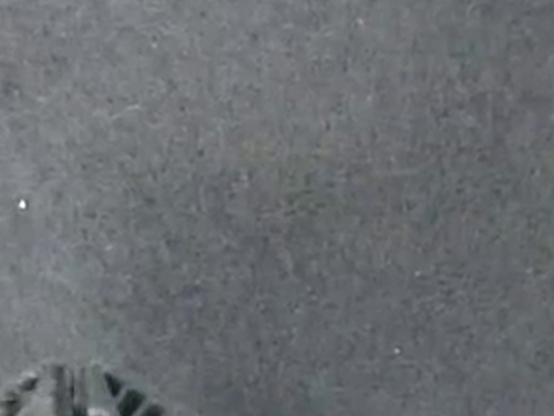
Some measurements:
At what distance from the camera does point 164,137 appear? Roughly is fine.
approx. 6 inches
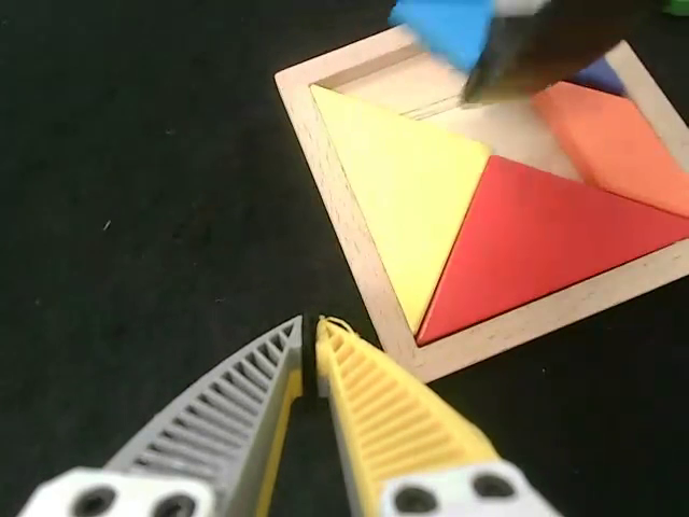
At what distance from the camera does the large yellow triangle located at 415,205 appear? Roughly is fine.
approx. 7 inches
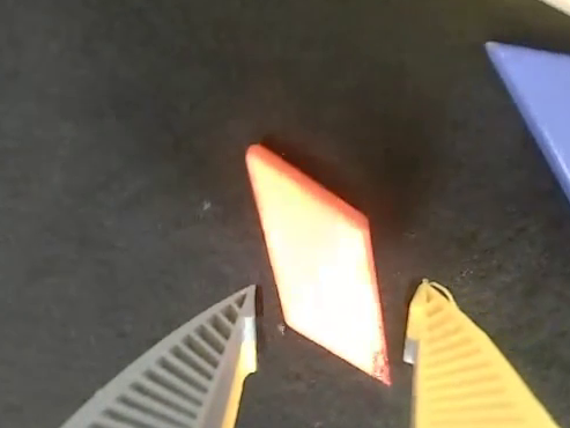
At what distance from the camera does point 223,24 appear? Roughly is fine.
approx. 5 inches
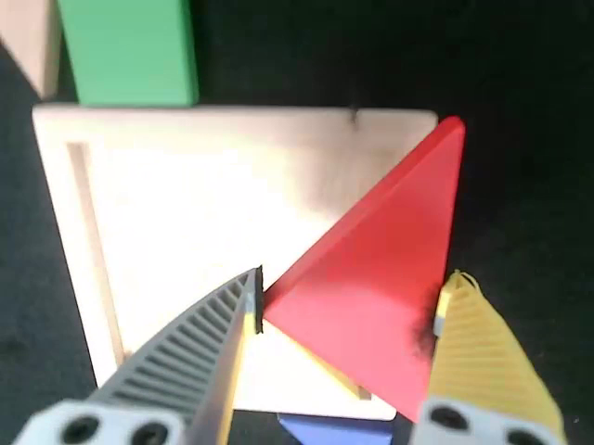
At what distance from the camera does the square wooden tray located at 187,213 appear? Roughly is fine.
approx. 6 inches
